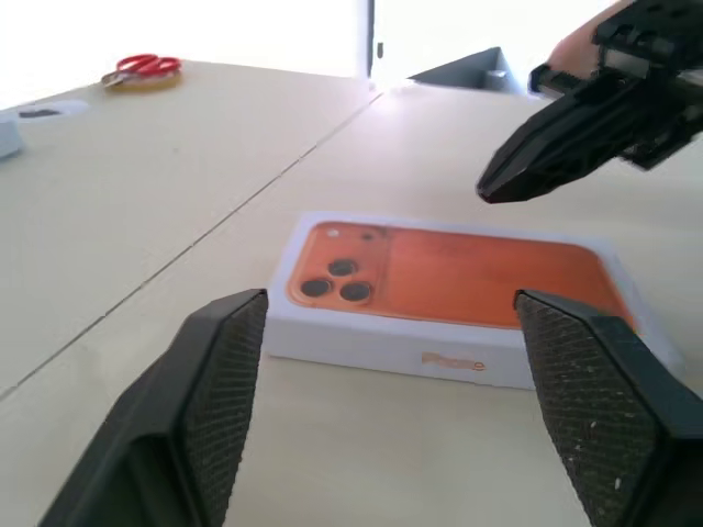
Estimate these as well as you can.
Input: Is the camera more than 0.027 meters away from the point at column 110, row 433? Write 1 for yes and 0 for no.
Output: 1
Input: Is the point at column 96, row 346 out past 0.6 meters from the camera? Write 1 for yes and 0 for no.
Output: 0
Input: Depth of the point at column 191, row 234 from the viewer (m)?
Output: around 0.314 meters
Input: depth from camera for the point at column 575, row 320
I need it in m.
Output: around 0.077 meters
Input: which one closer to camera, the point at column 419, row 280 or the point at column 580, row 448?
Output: the point at column 580, row 448
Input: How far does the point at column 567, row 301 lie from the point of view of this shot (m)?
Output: around 0.087 meters
